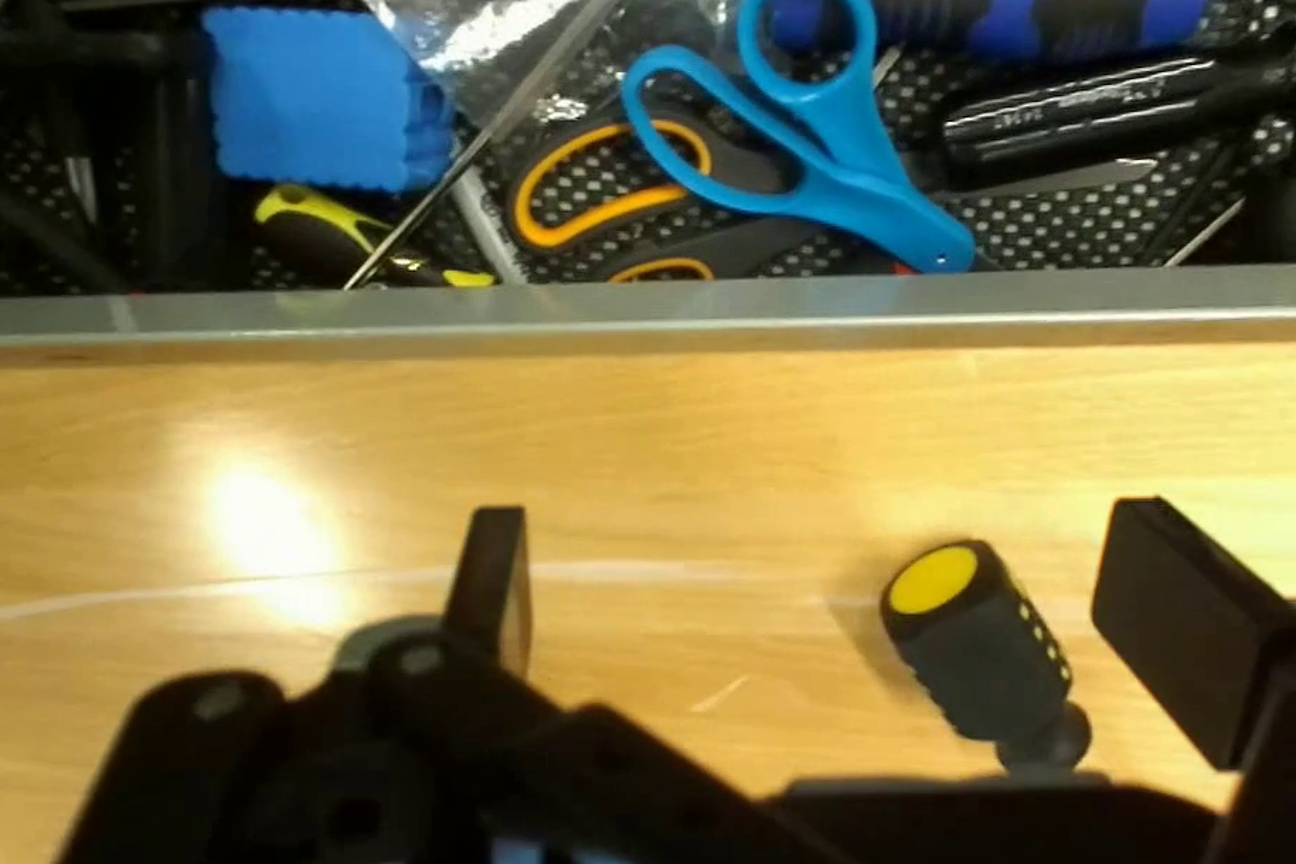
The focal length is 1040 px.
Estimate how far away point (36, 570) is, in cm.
29.6
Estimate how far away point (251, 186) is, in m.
0.343
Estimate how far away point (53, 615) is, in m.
0.302
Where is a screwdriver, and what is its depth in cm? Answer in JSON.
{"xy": [980, 643], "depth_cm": 27.3}
